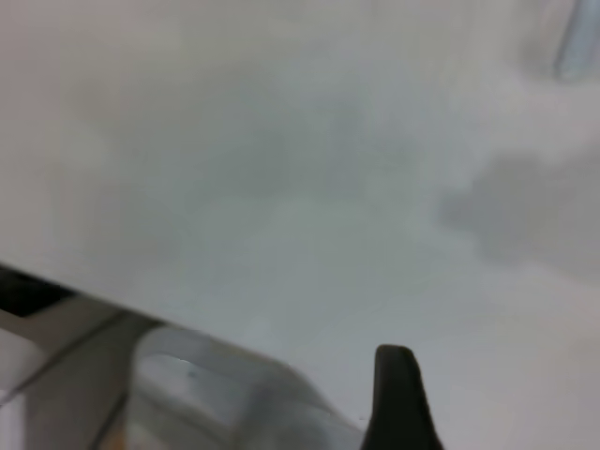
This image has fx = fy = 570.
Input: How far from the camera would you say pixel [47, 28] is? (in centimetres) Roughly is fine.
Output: around 39 centimeters
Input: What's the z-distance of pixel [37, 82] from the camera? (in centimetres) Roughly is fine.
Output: around 40 centimeters
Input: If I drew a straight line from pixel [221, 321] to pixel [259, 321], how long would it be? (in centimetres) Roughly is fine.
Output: around 3 centimeters
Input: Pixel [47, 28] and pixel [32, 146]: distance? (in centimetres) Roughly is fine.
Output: around 8 centimeters
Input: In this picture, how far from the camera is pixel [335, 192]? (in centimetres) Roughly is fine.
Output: around 34 centimeters
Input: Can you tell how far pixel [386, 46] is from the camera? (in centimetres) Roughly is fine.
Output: around 32 centimeters
